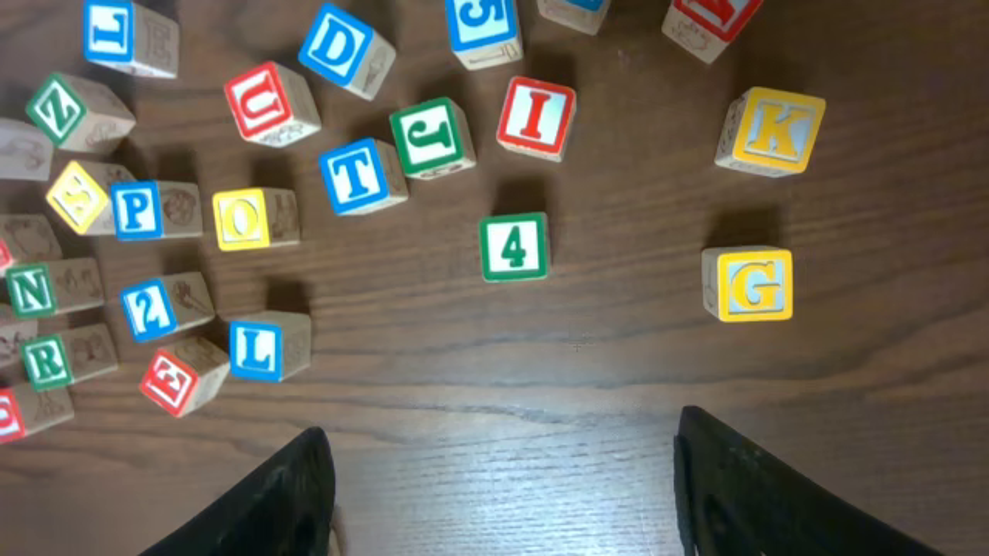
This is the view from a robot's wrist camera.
To widen the gap between the cube at (348, 54) and the wooden block at (190, 363) by moving only the cube at (348, 54), should it be shoved left or right in the image? right
Scanning the camera image from right to left, does the cube at (348, 54) show up later than the gripper? yes
If the camera were rotated 180 degrees about its viewing axis, would the wooden block at (190, 363) appear to the right of the gripper? yes
